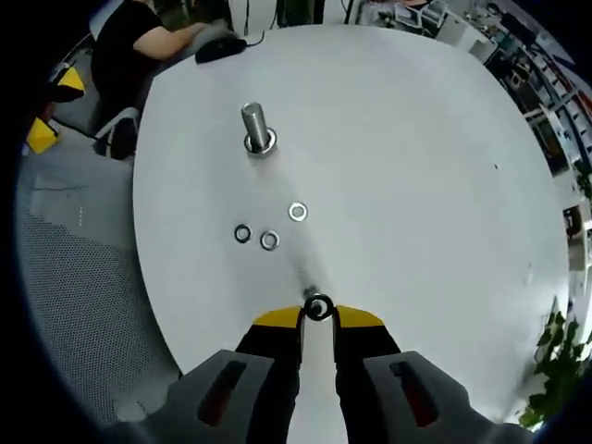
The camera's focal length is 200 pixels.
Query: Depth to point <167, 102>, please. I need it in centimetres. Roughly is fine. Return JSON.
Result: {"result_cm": 23}
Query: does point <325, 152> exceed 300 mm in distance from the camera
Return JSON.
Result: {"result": false}
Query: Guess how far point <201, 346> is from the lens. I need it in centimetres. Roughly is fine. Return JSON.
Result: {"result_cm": 16}
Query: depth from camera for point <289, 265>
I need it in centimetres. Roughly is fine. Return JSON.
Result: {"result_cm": 19}
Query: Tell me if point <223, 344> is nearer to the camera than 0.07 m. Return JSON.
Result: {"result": false}
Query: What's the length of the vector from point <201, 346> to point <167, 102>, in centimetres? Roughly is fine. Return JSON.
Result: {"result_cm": 39}
